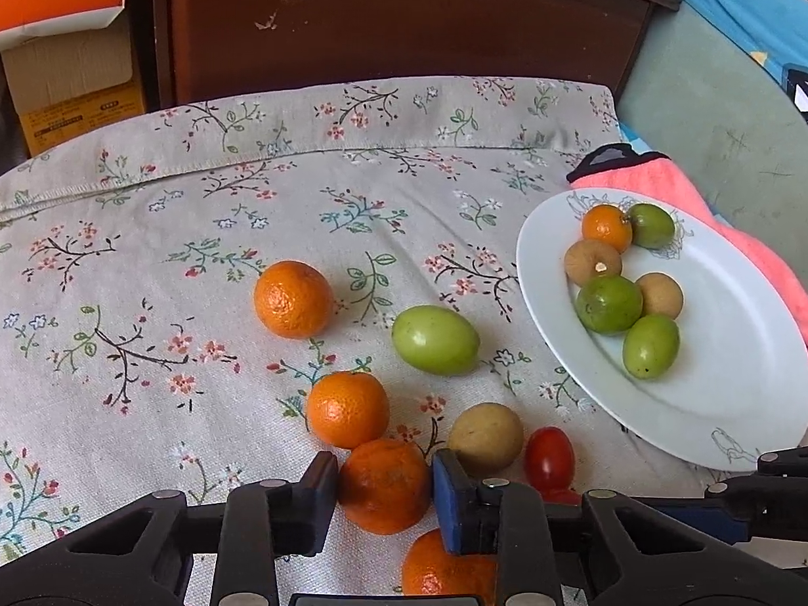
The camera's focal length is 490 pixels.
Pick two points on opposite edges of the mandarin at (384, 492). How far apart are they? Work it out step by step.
Real span ~ 3.1 cm
Edges: (384, 438), (384, 535)
Apparent span = 535 - 438 = 97 px
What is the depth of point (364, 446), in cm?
15.1
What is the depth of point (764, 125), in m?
0.31
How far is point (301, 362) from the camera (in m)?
0.20
